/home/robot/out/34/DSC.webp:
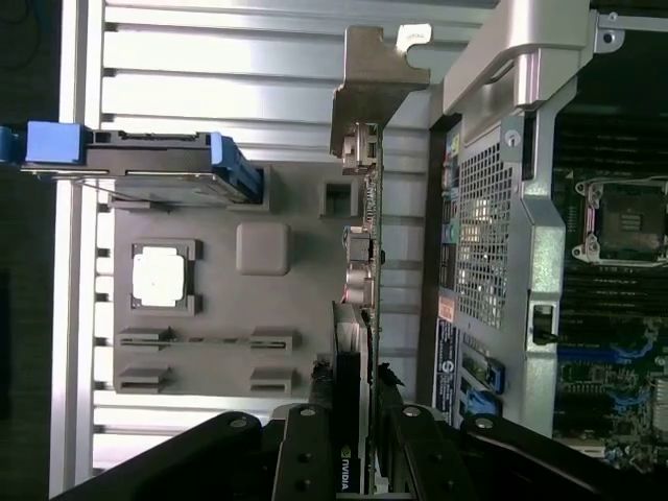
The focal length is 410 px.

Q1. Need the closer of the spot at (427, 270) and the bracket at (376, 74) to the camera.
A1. bracket at (376, 74)

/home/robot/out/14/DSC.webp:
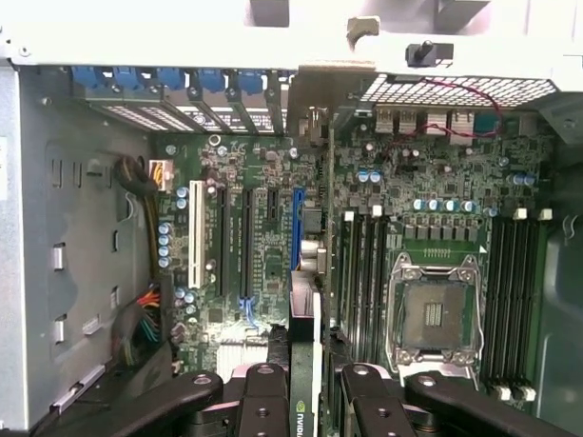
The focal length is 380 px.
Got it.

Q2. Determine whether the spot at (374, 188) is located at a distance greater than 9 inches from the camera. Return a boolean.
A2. true

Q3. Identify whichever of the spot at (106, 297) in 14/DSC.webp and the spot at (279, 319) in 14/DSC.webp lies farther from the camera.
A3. spot at (279, 319) in 14/DSC.webp

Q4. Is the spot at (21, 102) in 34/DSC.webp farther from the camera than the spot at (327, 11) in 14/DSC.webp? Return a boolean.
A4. true

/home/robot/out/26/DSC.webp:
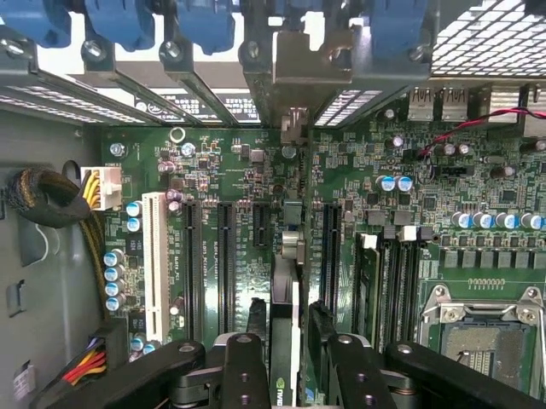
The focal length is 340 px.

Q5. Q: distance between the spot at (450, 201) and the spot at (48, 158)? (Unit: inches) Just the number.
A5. 8.5

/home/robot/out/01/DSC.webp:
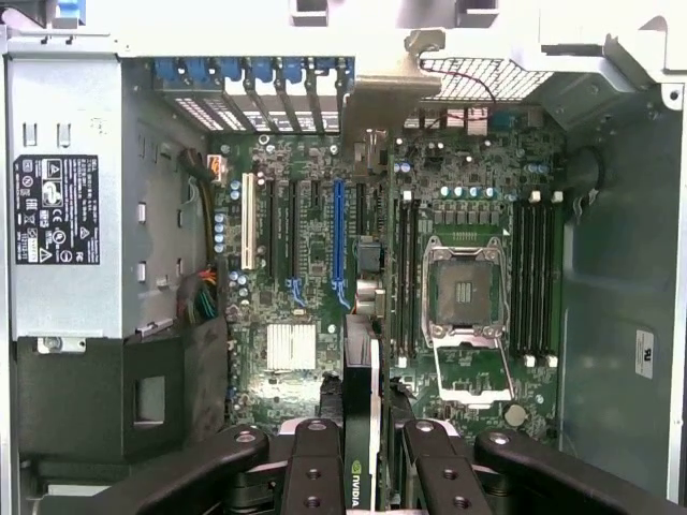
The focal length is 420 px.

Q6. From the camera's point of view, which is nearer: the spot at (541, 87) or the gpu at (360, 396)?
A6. gpu at (360, 396)

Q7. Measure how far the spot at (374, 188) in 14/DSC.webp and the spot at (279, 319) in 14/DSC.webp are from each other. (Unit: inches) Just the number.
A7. 5.2

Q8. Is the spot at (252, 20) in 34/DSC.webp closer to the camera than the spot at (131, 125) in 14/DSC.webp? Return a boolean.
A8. false

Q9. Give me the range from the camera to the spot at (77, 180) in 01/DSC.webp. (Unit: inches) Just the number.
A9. 9.6

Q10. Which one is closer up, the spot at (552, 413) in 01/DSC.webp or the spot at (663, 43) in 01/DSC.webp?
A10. spot at (663, 43) in 01/DSC.webp

